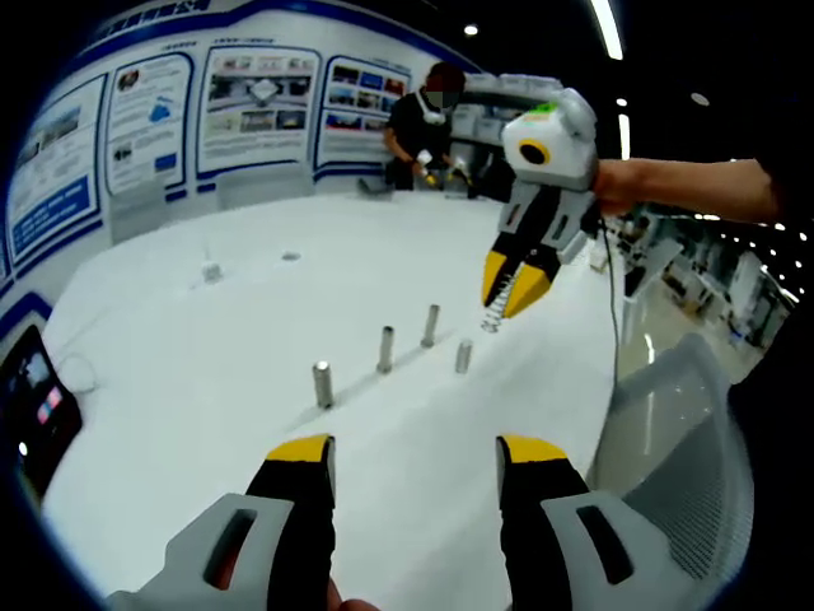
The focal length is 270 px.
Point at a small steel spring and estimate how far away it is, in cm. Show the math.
Location: (492, 321)
Opposite edges: (488, 331), (507, 277)
Span in the image = √((507 - 488)² + (331 - 277)²) = 57 px
Real span ≈ 4.9 cm
Distance = focal length × real span / span in the image = 270 × 4.9 / 57 = 23.2 cm
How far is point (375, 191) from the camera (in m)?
1.036
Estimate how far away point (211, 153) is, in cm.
127.3
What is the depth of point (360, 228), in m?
0.703
